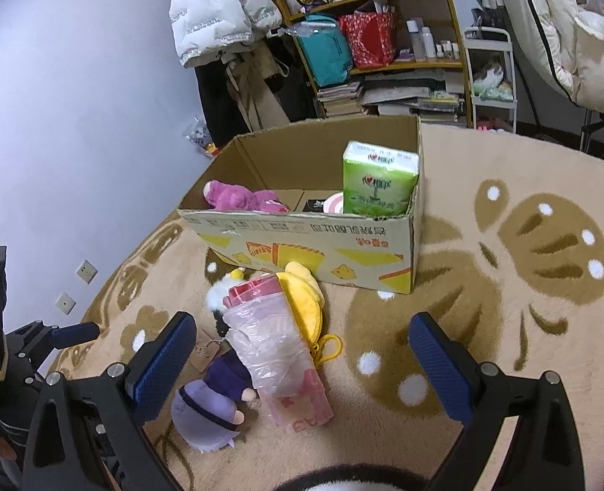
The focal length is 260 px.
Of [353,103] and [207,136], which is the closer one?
[353,103]

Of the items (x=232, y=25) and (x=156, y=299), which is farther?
(x=232, y=25)

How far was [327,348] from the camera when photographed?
229mm

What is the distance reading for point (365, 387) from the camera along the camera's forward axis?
0.632 ft

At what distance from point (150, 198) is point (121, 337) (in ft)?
3.33

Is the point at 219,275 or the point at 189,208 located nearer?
the point at 189,208

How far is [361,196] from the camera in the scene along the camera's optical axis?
0.622 feet

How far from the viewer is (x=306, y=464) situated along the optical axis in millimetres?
161

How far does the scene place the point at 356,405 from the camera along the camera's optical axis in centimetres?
18.5

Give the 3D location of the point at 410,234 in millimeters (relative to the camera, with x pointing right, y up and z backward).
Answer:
(72, 7, -164)

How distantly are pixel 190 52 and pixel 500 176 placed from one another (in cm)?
98.7

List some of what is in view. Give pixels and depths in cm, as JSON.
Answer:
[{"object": "patterned beige rug", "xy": [515, 297], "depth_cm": 17.8}, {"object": "cardboard box", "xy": [303, 247], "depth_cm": 22.7}, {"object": "pink plush", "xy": [240, 198], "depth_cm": 27.7}, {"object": "purple plush doll", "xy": [214, 403], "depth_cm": 18.2}, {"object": "green tissue pack", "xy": [377, 183], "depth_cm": 17.1}, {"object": "pink plastic bag roll", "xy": [278, 352], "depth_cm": 18.6}]

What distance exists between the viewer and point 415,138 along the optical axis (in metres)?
0.24

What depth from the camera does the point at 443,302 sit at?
21.1cm

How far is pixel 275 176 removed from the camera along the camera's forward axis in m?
0.38

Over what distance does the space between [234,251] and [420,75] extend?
3.451 feet

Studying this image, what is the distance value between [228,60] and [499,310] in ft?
3.97

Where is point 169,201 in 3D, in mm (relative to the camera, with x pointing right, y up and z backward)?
(-692, 229, -1227)
